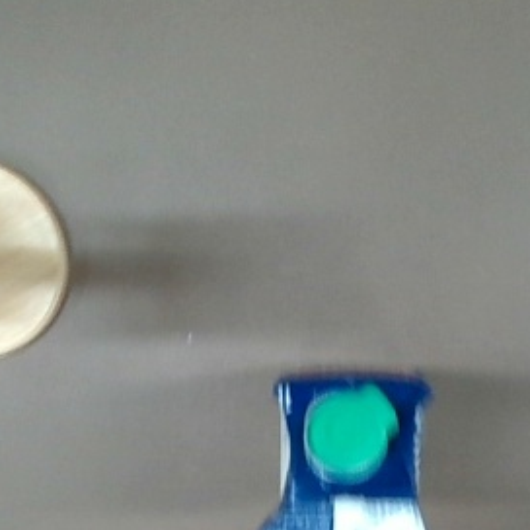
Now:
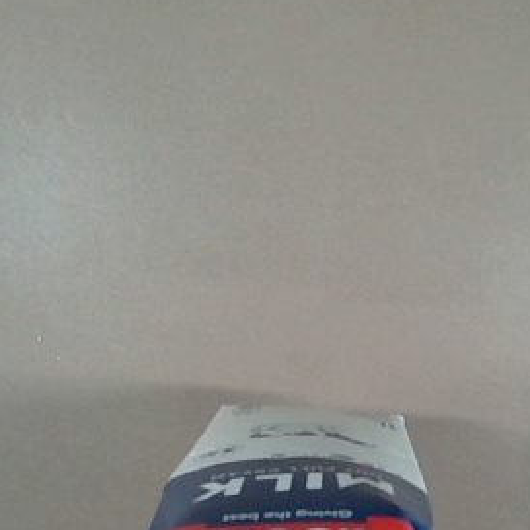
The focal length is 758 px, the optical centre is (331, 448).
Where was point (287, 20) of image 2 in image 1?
out of view
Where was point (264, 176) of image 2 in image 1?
out of view
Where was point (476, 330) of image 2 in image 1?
out of view
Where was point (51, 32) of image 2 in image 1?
[456, 156]
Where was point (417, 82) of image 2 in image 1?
out of view
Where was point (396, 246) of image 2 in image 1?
out of view
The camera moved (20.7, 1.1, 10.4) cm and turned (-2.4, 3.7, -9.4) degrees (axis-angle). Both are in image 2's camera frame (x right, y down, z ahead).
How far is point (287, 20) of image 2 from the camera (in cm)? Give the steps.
Same point in image 1: out of view, so can't triangulate
Depth by eye ≈ 35.0 cm
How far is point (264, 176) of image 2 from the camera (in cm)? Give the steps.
Same point in image 1: out of view, so can't triangulate
Depth by eye ≈ 36.3 cm
